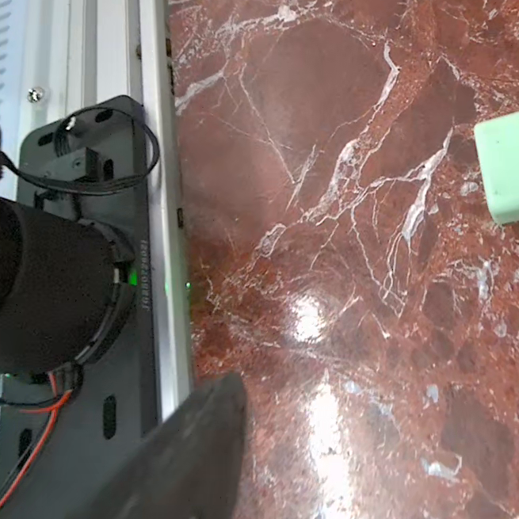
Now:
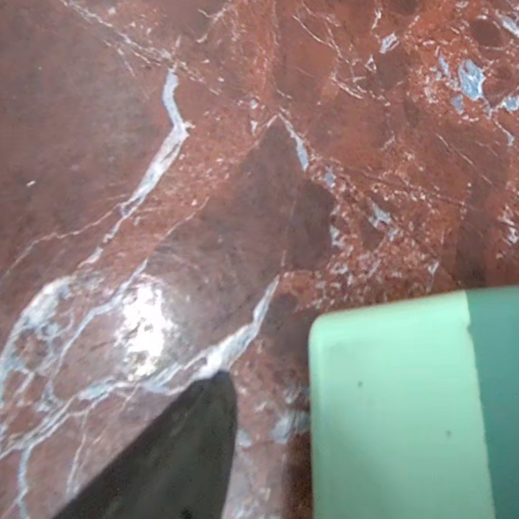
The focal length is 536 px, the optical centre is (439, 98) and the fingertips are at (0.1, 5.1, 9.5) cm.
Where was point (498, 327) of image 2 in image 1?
out of view
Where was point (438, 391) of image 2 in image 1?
out of view
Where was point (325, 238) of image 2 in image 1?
[472, 108]
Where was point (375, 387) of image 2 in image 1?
[503, 142]
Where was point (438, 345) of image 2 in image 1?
out of view
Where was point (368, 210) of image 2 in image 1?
[492, 93]
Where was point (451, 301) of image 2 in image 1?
out of view
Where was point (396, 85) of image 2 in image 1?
[499, 34]
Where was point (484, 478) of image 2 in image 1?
out of view
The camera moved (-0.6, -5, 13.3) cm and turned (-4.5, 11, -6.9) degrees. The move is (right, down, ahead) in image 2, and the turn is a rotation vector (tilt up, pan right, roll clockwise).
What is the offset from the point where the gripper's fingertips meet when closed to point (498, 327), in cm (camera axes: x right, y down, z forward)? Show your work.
Match in image 1: out of view, so can't triangulate
Estimated depth ≈ 10.4 cm
Right of the camera ≈ 1.1 cm
Down from the camera ≈ 4.2 cm
From the fingertips = (right, down, depth) − fingertips = (1.1, 4.2, 10.4) − (0.1, 5.1, 9.5) = (1.0, -0.9, 0.9) cm
Would closing now pinch that exact spot? maybe
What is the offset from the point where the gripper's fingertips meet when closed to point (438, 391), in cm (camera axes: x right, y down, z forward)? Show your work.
Match in image 1: out of view, so can't triangulate
Estimated depth ≈ 9.9 cm
Right of the camera ≈ 0.0 cm
Down from the camera ≈ 5.1 cm
From the fingertips = (right, down, depth) − fingertips = (0.0, 5.1, 9.9) − (0.1, 5.1, 9.5) = (-0.1, 0.0, 0.4) cm
Would closing now pinch that exact spot? yes
